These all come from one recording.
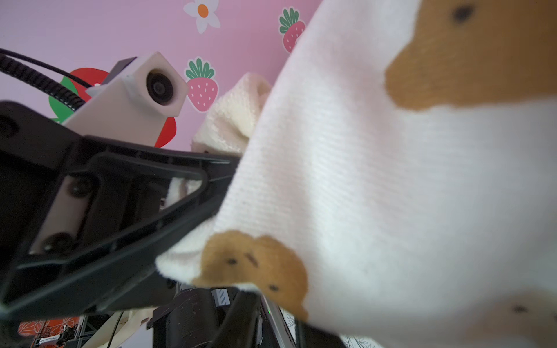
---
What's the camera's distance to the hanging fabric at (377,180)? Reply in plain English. About 5.0 centimeters from the camera.
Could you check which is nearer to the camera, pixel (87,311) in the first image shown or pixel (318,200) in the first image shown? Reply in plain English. Pixel (318,200) in the first image shown, I think.
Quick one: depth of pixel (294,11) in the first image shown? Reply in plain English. Estimated at 40.9 centimeters.
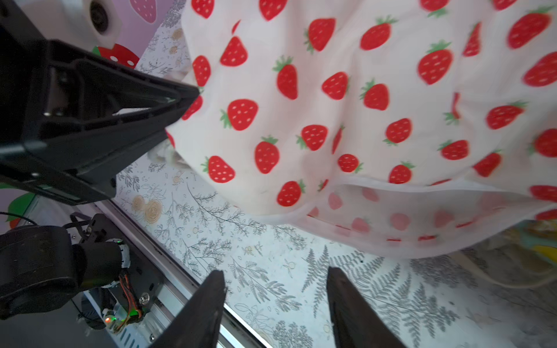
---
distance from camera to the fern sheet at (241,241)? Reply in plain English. Around 28.3 centimeters.
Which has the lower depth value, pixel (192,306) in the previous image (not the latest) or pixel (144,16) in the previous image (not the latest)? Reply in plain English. Pixel (192,306) in the previous image (not the latest), by the look of it.
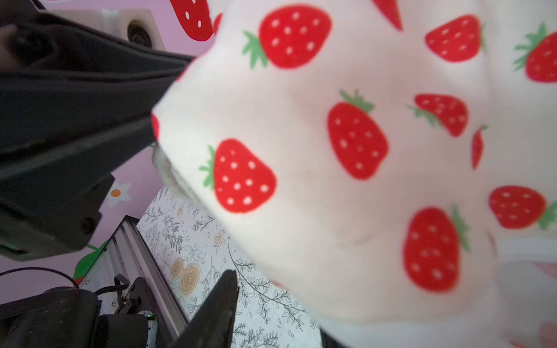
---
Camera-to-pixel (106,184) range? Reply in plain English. About 9.7 centimeters.
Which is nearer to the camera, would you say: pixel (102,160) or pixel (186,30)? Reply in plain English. It looks like pixel (102,160) is nearer.
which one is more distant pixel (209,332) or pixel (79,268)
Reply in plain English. The farther one is pixel (79,268).
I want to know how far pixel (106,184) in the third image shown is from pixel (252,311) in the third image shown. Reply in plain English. 19.7 centimeters
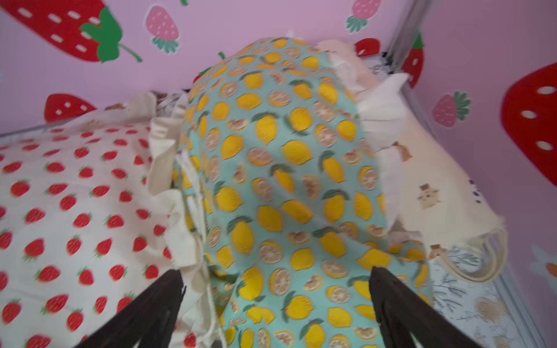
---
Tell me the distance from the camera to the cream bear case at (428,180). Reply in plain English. Approximately 27.3 centimeters.
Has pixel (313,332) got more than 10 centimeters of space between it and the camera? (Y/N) Y.
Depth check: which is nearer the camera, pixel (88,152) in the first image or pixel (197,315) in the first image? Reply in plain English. Pixel (88,152) in the first image, by the look of it.
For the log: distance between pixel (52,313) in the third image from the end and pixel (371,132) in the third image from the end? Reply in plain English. Somewhere around 57.1 centimeters.
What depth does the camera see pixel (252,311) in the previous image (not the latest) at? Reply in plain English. The depth is 22.1 centimeters.
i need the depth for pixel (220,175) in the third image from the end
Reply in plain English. I'd say 11.8 centimeters.
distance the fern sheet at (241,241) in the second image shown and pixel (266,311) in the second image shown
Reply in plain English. About 8.9 centimeters, straight-line.
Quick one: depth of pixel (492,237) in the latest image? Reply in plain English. Roughly 32.6 centimeters from the viewpoint.
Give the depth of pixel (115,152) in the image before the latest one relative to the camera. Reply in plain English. It's 6.7 centimeters away.
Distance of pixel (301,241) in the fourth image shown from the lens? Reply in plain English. Roughly 16.3 centimeters.
